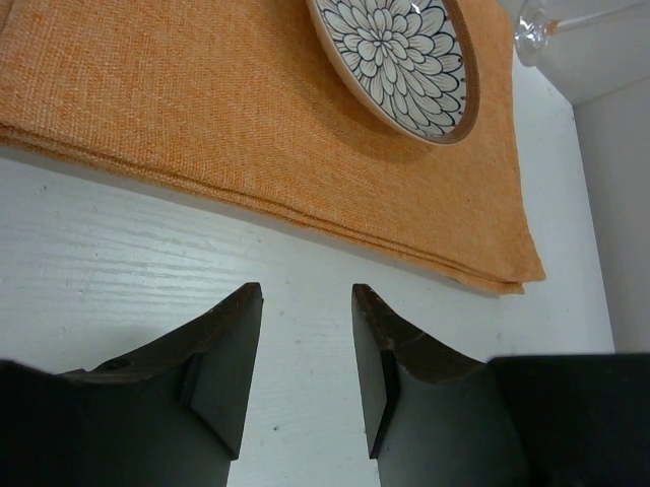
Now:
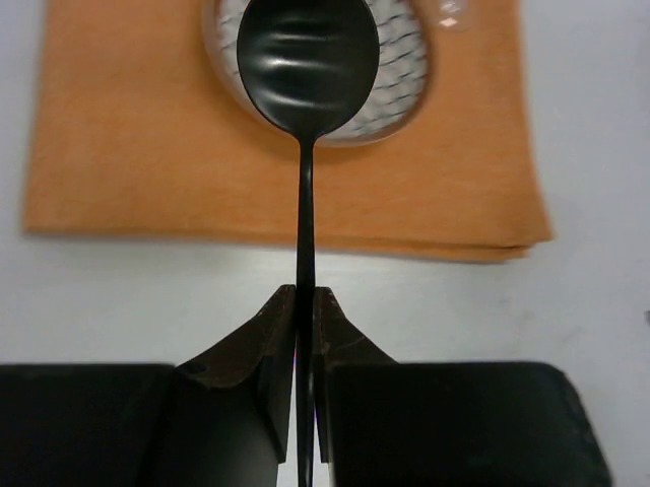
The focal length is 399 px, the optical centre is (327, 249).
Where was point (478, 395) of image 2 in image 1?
on the gripper
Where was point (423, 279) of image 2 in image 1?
[446, 304]
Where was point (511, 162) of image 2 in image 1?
[510, 203]
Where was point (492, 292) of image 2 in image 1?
[492, 325]
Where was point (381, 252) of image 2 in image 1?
[416, 267]
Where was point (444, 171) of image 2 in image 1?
[467, 197]
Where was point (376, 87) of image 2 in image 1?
[422, 95]
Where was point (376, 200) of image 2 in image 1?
[422, 209]
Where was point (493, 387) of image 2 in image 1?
on the gripper
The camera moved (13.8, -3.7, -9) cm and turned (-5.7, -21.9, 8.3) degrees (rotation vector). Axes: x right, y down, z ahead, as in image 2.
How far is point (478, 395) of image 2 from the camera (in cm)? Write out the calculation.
Match in image 1: it moves with the camera, so can't triangulate
Estimated depth ≈ 3.2 cm
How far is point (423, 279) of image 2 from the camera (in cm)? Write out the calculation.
Match in image 1: (446, 304)
Lens distortion: small
Without the rotation = (446, 304) rotated by (5.7, 21.9, -8.3) degrees = (648, 237)
Parallax in x = 648 − 423 = 225 px
Pixels from centre = 648 − 327 = 321 px
Depth = (focal length × move right − pixels from centre × move ahead) / parallax = (399 × 13.8 − 321 × (-9)) / 225 = (5506.2 − (-2889)) / 225 = 8395.2 / 225 = 37.3 cm
